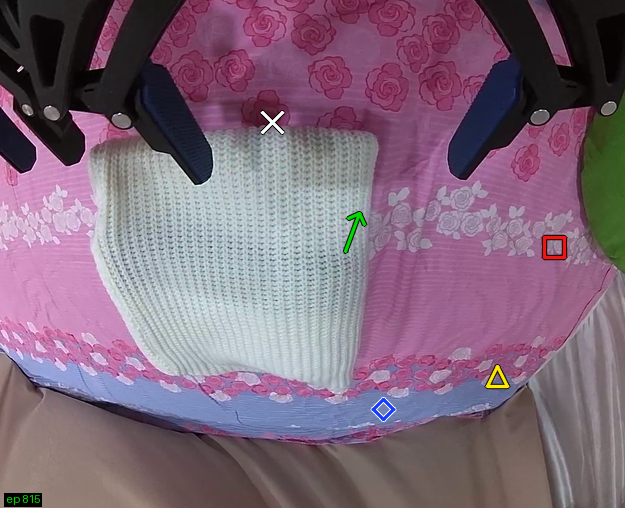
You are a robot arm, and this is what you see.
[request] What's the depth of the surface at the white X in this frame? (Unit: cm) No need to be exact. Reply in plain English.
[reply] Along the camera's viewing axis, the surface at the white X is 20cm out.
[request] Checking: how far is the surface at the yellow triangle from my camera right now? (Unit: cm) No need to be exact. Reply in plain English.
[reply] Looking through the camera, the surface at the yellow triangle is about 43cm away.
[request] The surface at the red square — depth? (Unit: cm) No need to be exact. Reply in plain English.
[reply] The camera is separated from the surface at the red square by 26cm.
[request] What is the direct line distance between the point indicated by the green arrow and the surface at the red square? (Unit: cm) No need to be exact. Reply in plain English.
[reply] The point indicated by the green arrow and the surface at the red square are 27cm apart.
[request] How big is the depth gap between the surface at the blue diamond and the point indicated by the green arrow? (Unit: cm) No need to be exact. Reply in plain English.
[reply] The extra depth of the surface at the blue diamond over the point indicated by the green arrow is 27cm.
